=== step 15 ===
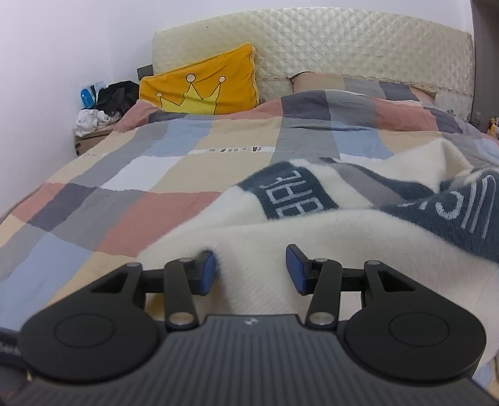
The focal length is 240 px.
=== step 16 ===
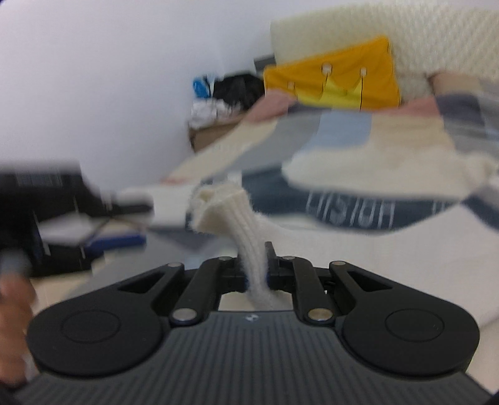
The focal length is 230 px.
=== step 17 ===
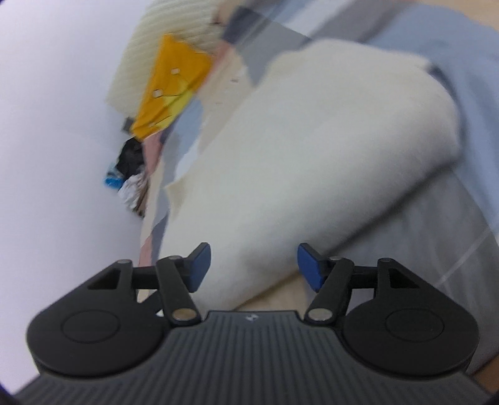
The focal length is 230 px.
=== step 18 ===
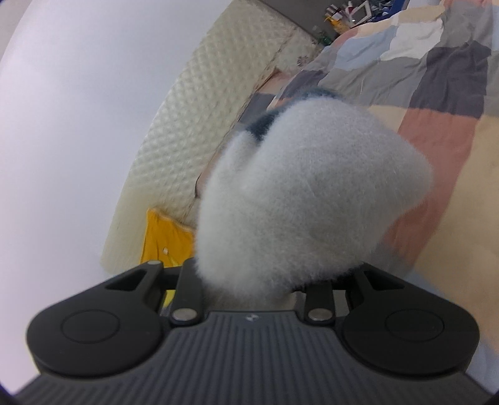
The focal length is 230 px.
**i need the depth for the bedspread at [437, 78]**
roughly 26.6 centimeters

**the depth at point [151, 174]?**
roughly 108.0 centimeters

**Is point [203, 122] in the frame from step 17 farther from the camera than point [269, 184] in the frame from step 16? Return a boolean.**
true

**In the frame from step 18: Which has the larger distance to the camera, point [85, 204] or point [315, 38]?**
point [85, 204]

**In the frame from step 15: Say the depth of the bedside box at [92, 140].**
roughly 109.9 centimeters

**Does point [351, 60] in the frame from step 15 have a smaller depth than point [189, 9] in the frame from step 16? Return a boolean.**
true

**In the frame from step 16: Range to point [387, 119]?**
roughly 62.3 centimeters

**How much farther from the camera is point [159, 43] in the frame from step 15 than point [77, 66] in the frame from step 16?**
31.4 centimeters

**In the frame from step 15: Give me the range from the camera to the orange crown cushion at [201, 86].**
roughly 97.2 centimeters

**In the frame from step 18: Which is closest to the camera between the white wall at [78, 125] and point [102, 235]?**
the white wall at [78, 125]

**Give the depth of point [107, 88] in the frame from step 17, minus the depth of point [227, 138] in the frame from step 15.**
46.7 centimeters

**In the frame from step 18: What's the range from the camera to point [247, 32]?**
roughly 91.7 centimeters

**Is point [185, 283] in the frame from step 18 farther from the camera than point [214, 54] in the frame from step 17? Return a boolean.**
false

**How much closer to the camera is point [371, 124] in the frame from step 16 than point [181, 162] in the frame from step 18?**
45.3 centimeters

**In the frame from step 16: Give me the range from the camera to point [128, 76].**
roughly 96.7 centimeters

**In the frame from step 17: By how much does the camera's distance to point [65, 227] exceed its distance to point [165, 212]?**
roughly 41.5 centimeters

